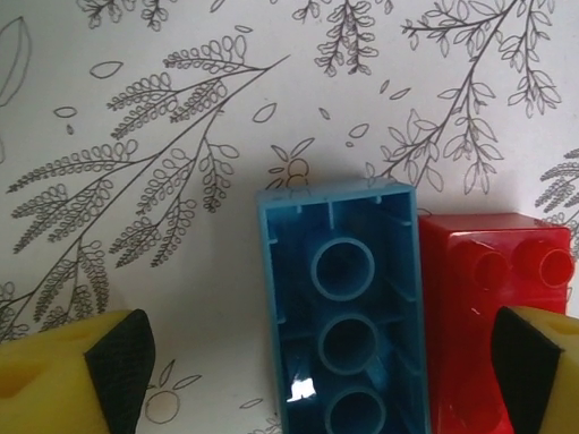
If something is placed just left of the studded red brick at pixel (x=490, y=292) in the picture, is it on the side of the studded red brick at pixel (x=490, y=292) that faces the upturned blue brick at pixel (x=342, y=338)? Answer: yes
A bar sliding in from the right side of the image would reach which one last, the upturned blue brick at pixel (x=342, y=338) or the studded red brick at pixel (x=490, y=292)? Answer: the upturned blue brick
